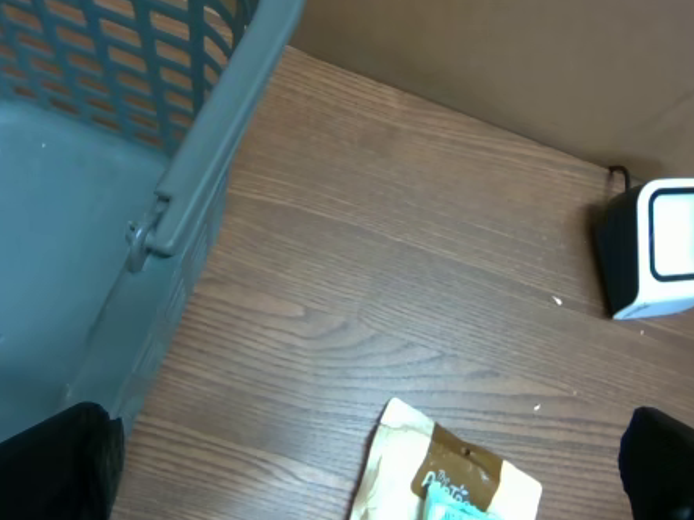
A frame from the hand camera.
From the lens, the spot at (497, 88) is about 0.503 metres away.
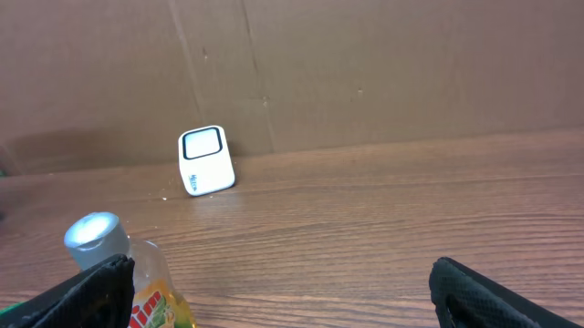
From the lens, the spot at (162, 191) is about 0.578 metres away.
